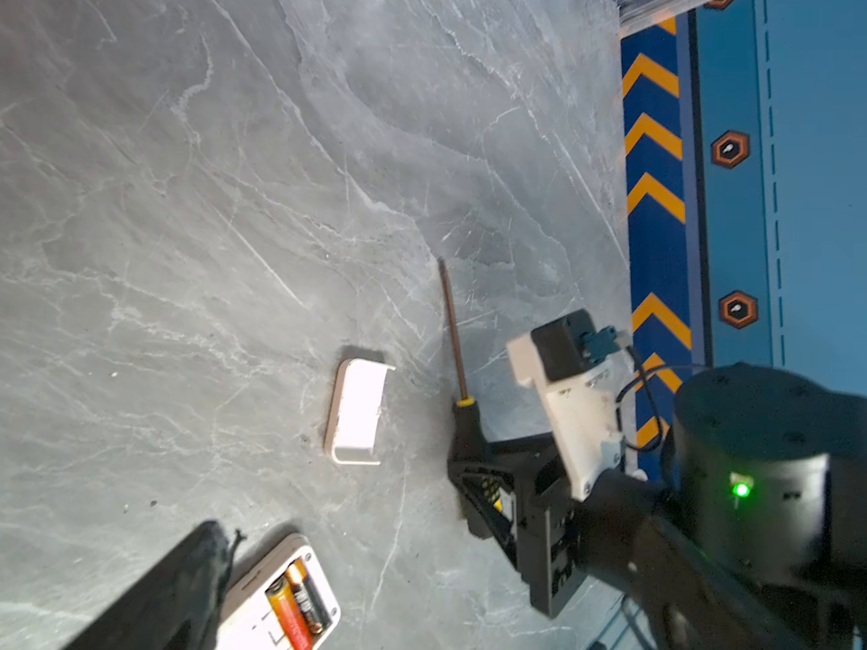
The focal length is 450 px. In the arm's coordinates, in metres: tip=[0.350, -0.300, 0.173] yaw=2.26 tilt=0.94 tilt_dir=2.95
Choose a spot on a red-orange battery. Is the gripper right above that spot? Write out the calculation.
Red-orange battery: pixel (280, 595)
Spot straight below the gripper: (174, 433)
Gap right in the image ~ 0.045 m
Gap up in the image ~ -0.079 m
Image right, in the arm's axes = (cos(yaw), sin(yaw)) = (cos(2.26), sin(2.26)) = (-0.636, 0.772)
Image up, in the arm's axes = (-sin(yaw), cos(yaw)) = (-0.772, -0.636)
Move = gap right * image right + gap up * image up = 0.045 * (-0.636, 0.772) + (-0.079) * (-0.772, -0.636) = (0.032, 0.085) m
Target = tip + move = (0.350, -0.300) + (0.032, 0.085) = (0.382, -0.215) m
Distance to move = sqrt(0.032**2 + 0.085**2) = 0.091 m
Lined up (within 0.02 m)? 0.091 >= 0.02, so no
